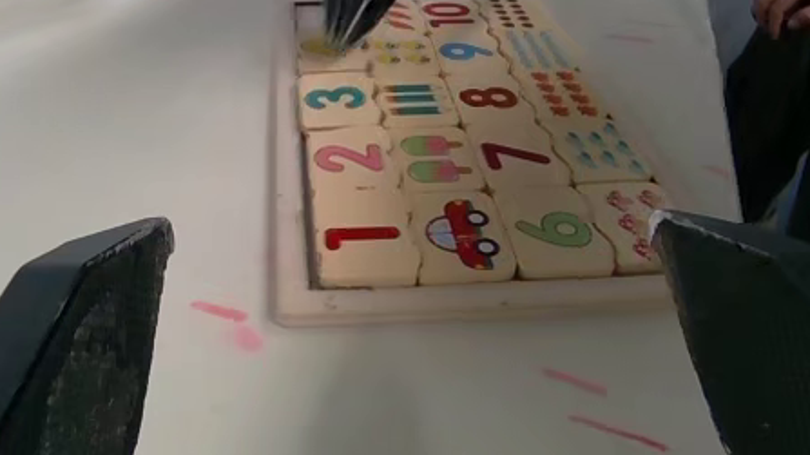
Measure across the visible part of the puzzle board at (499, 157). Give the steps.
Physical size ~ 12.6 cm
Endpoints: (274, 164), (647, 153)
Apparent size = sqrt((647 - 274)**2 + (164 - 153)**2) = 373 px
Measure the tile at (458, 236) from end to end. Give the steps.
Physical size ~ 2.6 cm
Endpoints: (416, 239), (505, 234)
Apparent size = sqrt((505 - 416)**2 + (239 - 234)**2) = 89 px
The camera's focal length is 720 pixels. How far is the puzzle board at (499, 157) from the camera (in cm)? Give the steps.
Distance from the camera = focal length * physical size / apparent size = 720 * 12.6 / 373 = 24.3 cm
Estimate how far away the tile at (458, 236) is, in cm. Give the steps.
Distance from the camera = focal length * physical size / apparent size = 720 * 2.6 / 89 = 21.0 cm
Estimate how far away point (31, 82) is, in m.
0.27
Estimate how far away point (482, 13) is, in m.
0.33
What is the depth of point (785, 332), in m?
0.07
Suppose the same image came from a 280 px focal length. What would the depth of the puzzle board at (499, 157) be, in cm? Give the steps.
Distance from the camera = focal length * physical size / apparent size = 280 * 12.6 / 373 = 9.5 cm
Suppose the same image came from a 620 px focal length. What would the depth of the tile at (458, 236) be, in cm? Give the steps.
Distance from the camera = focal length * physical size / apparent size = 620 * 2.6 / 89 = 18.1 cm
